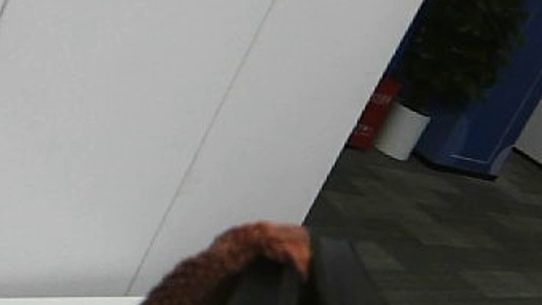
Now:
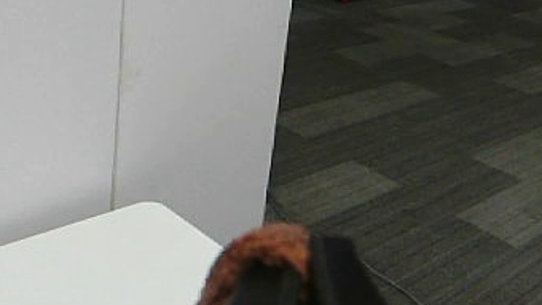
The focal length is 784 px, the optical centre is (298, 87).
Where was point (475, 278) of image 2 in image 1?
out of view
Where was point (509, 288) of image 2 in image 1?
out of view
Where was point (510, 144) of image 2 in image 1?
out of view
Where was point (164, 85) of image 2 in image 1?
[213, 199]
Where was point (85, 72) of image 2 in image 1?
[158, 169]
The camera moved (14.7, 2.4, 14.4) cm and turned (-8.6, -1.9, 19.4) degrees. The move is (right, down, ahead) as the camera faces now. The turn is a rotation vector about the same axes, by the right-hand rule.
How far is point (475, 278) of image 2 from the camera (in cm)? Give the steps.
Same point in image 1: out of view, so can't triangulate
Depth ≈ 251.6 cm
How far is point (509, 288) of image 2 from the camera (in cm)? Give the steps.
Same point in image 1: out of view, so can't triangulate
Depth ≈ 248.0 cm
